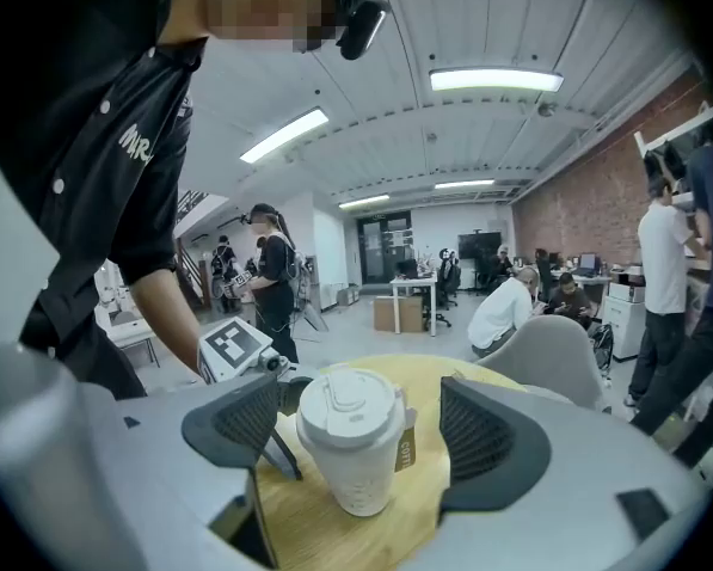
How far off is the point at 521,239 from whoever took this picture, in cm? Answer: About 328.4 cm.
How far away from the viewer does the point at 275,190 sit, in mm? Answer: About 3742 mm.
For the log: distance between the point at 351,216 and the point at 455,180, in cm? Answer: About 297.8 cm.
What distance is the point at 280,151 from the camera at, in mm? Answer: About 2379 mm.
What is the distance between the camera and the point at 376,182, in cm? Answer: About 432.2 cm.
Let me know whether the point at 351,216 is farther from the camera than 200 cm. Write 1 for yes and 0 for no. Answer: 1
